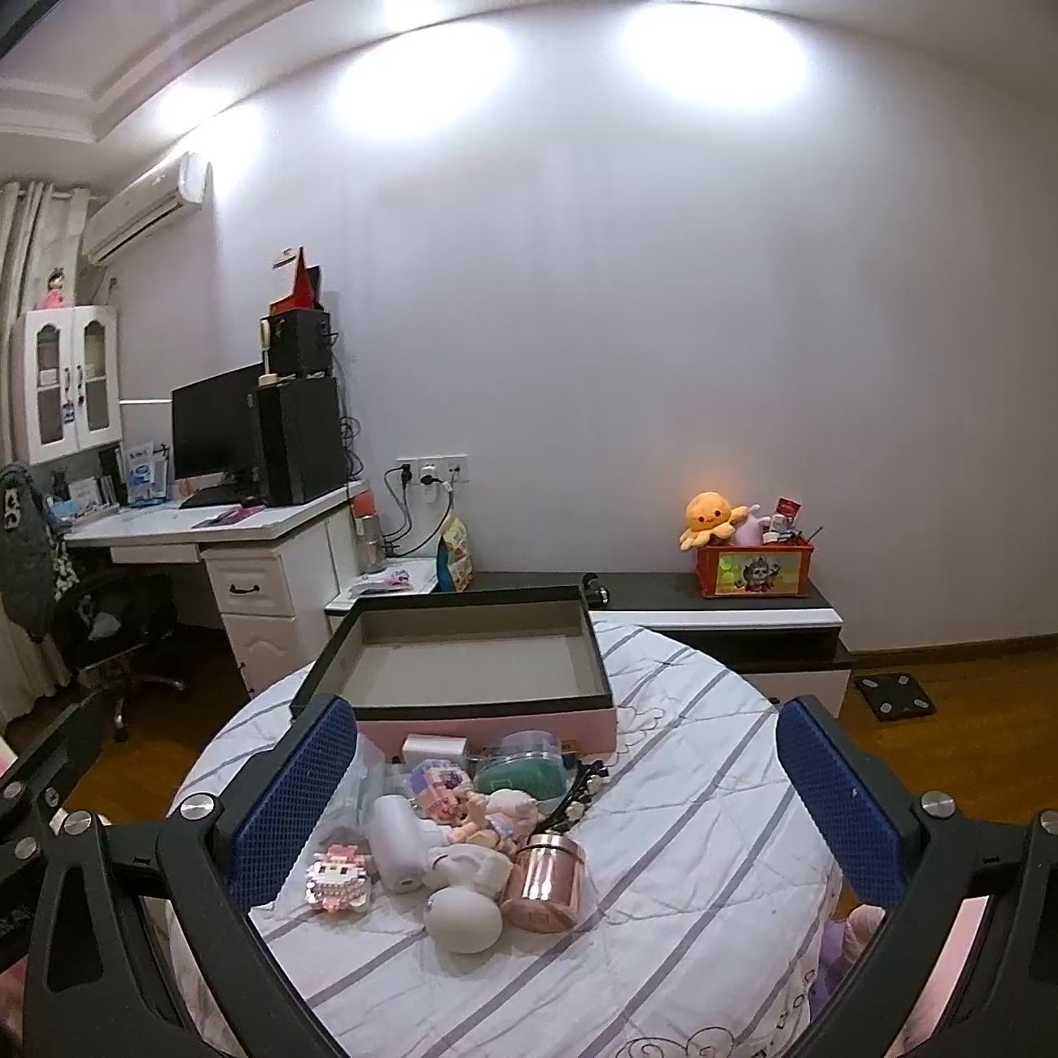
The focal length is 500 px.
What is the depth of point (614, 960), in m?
0.217
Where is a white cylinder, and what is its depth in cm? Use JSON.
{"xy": [399, 839], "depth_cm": 26.8}
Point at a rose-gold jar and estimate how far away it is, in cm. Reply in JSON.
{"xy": [543, 894], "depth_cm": 24.0}
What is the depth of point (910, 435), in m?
1.364
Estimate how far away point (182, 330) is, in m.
1.497
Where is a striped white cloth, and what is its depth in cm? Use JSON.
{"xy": [715, 880], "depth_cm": 26.6}
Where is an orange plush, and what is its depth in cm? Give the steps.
Location: (710, 519)
Edge pixels: (704, 492), (717, 540)
Apparent size = sqrt((717 - 704)**2 + (540 - 492)**2) = 50 px
Real size ~ 14.2 cm
Depth = focal length * real size / apparent size = 500 * 14.2 / 50 = 142.0 cm
